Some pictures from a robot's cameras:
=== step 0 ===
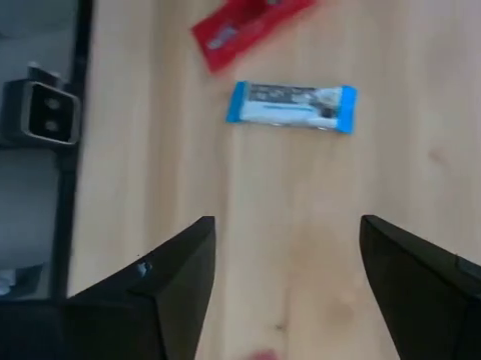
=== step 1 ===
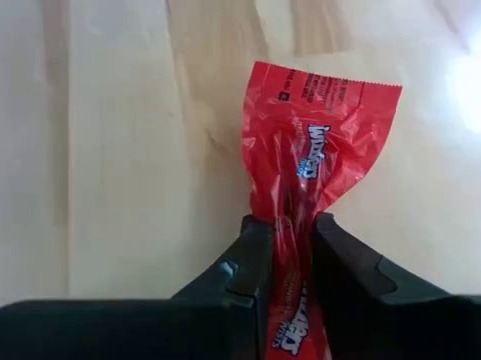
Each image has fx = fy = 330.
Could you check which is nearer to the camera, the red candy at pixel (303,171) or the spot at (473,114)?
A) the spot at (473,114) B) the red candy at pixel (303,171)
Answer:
B) the red candy at pixel (303,171)
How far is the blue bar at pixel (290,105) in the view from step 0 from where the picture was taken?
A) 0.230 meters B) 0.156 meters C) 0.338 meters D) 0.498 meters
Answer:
A) 0.230 meters
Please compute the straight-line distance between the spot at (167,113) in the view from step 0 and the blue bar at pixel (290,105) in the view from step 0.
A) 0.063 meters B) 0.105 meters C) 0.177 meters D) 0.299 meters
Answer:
B) 0.105 meters
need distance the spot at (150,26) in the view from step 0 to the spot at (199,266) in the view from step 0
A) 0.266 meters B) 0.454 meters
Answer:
A) 0.266 meters
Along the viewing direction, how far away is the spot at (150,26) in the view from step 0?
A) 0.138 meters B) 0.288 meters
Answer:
B) 0.288 meters
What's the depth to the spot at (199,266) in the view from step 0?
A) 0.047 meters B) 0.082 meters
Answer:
B) 0.082 meters
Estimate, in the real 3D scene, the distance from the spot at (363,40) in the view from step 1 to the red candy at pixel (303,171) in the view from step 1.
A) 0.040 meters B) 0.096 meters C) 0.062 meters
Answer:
B) 0.096 meters
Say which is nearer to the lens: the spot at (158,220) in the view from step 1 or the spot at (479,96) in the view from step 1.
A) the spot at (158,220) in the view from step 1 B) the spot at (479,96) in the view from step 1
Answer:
A) the spot at (158,220) in the view from step 1
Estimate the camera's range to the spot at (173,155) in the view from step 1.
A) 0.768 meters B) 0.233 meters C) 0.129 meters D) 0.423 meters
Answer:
C) 0.129 meters
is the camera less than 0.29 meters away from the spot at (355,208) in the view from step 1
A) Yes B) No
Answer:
A) Yes
